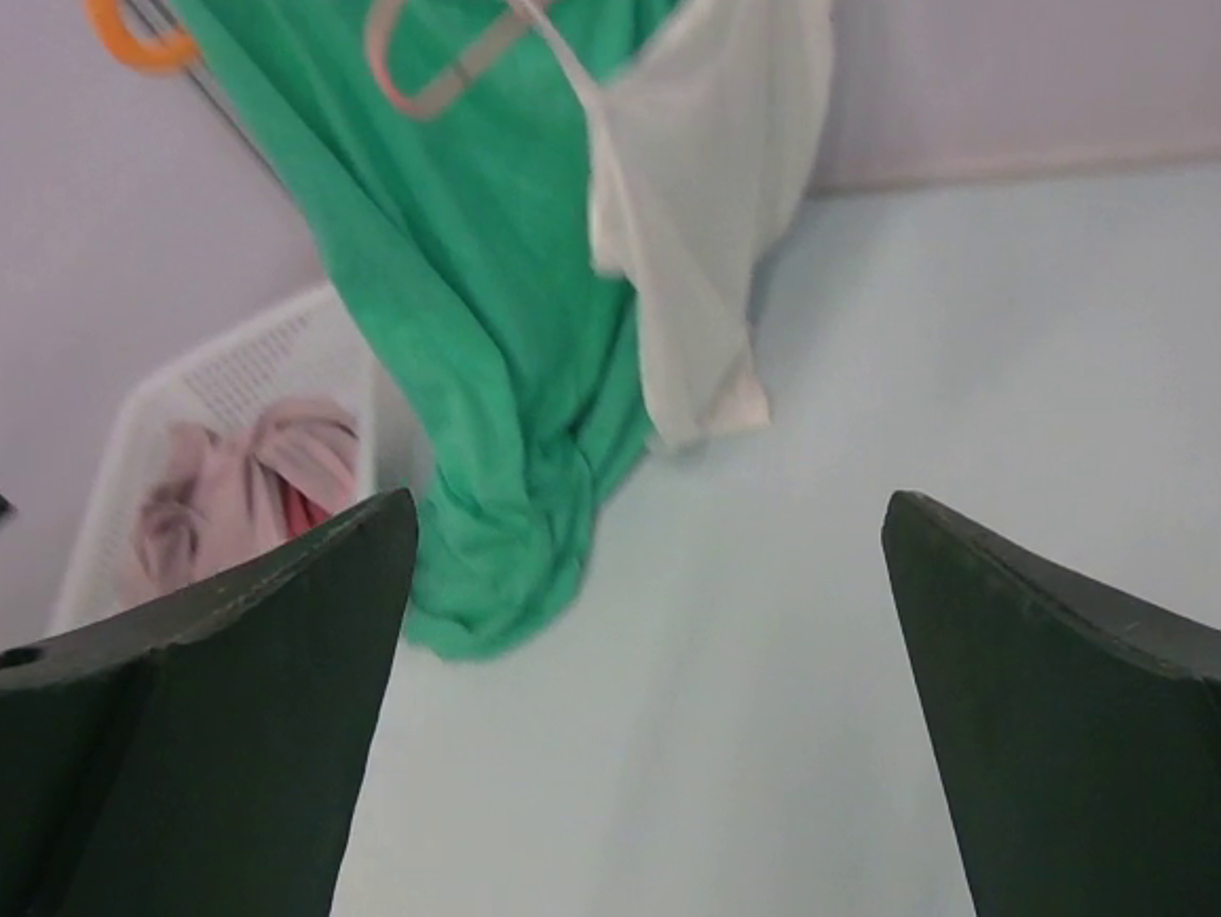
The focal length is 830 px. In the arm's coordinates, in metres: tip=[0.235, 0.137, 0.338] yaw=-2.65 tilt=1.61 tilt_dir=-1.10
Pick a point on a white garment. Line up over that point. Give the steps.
White garment: at (702, 134)
Spot straight below the gripper: (925, 895)
Gap right in the picture: about -0.015 m
Gap up in the picture: about 0.326 m
Picture right, in the arm's axes = (cos(yaw), sin(yaw)) = (cos(-2.65), sin(-2.65)) = (-0.882, -0.472)
Picture up, in the arm's axes = (-sin(yaw), cos(yaw)) = (0.472, -0.882)
Move = gap right * picture right + gap up * picture up = -0.015 * (-0.882, -0.472) + 0.326 * (0.472, -0.882) = (0.167, -0.280) m
New position = tip + move = (0.235, 0.137) + (0.167, -0.280) = (0.402, -0.143) m
Distance to move = sqrt(0.167^2 + (-0.280)^2) = 0.326 m
Lined up before the move (within 0.02 m)? 0.326 >= 0.02, so no
